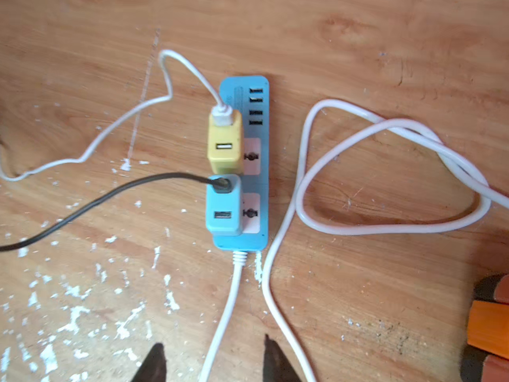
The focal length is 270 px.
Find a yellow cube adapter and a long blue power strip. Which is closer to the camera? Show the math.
Yellow cube adapter: pixel (225, 136), depth ≈ 20.6 cm
Long blue power strip: pixel (243, 91), depth ≈ 26.2 cm
Comparison: 20.6 < 26.2
Closer: yellow cube adapter
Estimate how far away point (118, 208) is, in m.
0.29
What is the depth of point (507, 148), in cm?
25.0
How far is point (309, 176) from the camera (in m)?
0.24
